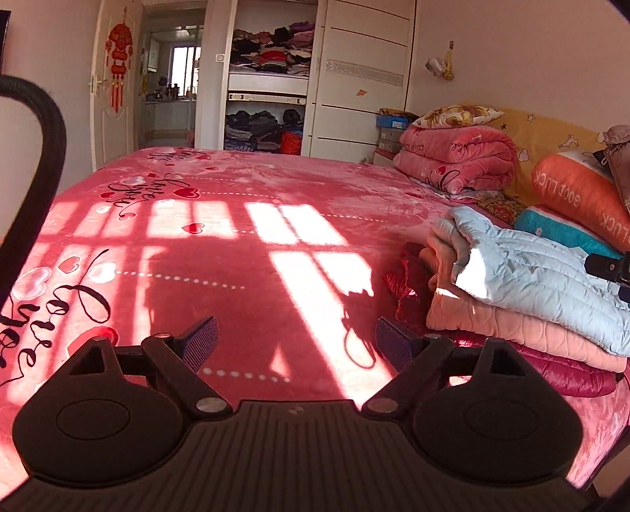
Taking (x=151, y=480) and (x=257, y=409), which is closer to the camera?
(x=151, y=480)

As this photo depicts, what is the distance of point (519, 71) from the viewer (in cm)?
113.8

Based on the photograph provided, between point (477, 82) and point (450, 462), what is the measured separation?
7.451 feet

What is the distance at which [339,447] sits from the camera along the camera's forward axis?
0.05 m

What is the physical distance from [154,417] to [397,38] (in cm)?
324.0

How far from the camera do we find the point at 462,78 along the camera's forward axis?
1.69m

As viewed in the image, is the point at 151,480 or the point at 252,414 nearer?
the point at 151,480

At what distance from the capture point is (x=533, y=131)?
1.04 metres

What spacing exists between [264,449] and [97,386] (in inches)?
1.82

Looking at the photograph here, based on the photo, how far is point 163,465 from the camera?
4.1 centimetres

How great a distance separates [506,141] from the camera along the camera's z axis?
1.09 metres

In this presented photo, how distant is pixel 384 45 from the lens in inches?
90.08

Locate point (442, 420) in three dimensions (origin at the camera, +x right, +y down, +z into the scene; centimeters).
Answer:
(3.1, 3.6, 5.2)

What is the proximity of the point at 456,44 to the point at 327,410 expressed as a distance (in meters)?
2.61

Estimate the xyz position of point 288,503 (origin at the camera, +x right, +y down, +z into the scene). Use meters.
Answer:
(-0.002, 0.042, 0.037)

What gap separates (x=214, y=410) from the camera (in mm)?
60

